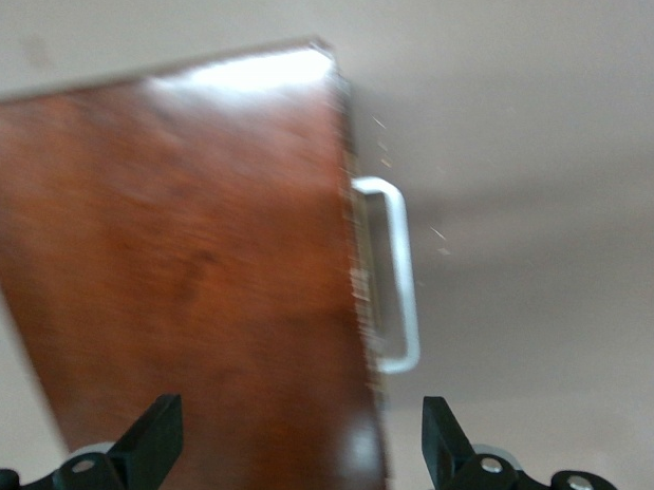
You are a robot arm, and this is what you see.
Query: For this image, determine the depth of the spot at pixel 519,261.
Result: It's 48.0 centimetres away.
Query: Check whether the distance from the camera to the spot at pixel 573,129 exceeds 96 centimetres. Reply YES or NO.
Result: NO
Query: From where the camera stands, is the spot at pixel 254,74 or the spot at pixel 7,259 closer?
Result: The spot at pixel 254,74 is closest.
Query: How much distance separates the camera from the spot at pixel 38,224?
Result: 27.4 centimetres or so.
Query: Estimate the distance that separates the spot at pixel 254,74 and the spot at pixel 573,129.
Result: Roughly 36.4 centimetres in a straight line.
